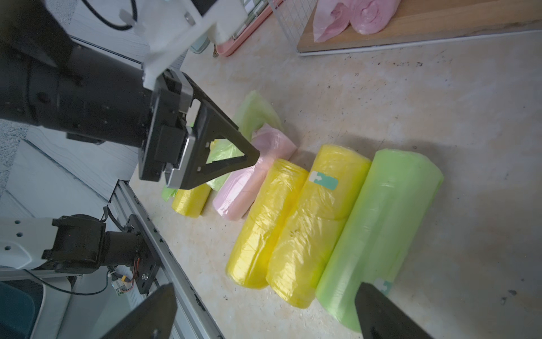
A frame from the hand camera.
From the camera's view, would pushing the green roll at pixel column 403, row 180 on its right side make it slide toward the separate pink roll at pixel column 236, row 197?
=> yes
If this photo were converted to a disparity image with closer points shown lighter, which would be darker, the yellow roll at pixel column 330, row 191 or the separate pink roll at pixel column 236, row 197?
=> the separate pink roll
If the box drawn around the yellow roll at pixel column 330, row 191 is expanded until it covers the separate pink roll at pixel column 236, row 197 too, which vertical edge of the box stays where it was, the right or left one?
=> right
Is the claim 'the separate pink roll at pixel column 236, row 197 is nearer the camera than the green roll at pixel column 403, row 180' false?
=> yes
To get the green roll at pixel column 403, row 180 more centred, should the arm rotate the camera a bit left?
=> no
